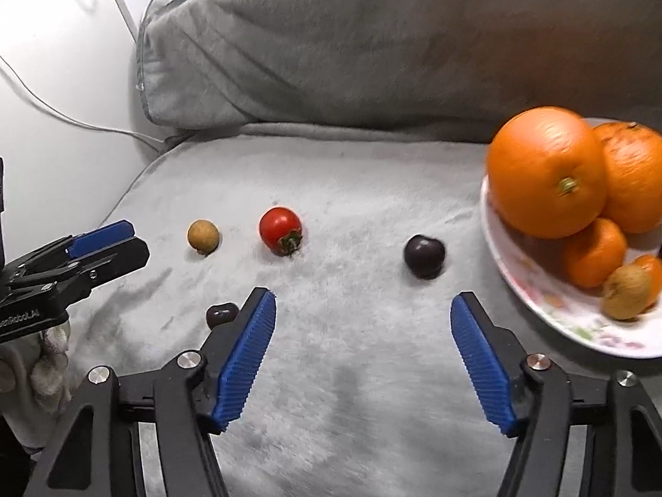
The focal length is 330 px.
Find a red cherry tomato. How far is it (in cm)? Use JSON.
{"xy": [279, 224], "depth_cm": 22.3}
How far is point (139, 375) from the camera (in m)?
0.066
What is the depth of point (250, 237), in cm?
25.7
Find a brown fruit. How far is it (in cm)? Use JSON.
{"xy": [628, 285], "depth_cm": 10.8}
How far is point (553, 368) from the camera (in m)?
0.066
